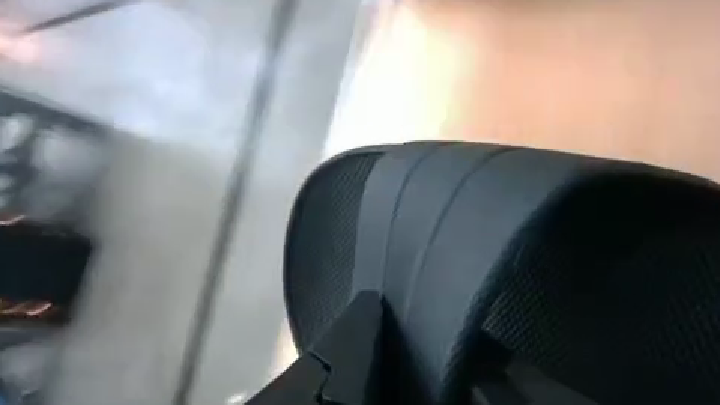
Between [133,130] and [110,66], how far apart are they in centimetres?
52.2

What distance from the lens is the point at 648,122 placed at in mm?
142

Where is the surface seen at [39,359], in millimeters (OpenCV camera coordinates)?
(-1733, 845, 2557)

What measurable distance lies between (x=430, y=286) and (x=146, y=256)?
7.736 feet

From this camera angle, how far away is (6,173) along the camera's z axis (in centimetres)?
230.8

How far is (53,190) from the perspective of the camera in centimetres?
243.9

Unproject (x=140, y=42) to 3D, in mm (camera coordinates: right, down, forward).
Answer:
(-1182, -855, 2656)

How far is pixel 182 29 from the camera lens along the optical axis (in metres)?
2.394

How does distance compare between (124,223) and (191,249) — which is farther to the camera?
(124,223)

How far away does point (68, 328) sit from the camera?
255.8 centimetres

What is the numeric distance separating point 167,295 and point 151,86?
3.604ft

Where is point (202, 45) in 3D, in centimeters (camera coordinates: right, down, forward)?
(-71.9, -70.9, 225.0)

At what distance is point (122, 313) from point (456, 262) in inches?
98.63

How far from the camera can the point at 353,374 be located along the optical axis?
6.7 centimetres

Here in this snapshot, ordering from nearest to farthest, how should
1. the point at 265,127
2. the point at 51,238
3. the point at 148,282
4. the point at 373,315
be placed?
the point at 373,315
the point at 265,127
the point at 148,282
the point at 51,238

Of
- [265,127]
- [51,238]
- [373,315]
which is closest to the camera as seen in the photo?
[373,315]

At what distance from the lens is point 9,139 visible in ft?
7.630

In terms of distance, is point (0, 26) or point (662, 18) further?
point (0, 26)

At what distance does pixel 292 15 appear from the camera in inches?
73.49

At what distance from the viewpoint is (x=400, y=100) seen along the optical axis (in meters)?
0.204

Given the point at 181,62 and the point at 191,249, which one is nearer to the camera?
the point at 191,249

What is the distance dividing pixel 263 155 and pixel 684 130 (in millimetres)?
1734

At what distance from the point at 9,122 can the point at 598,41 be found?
281.0 cm
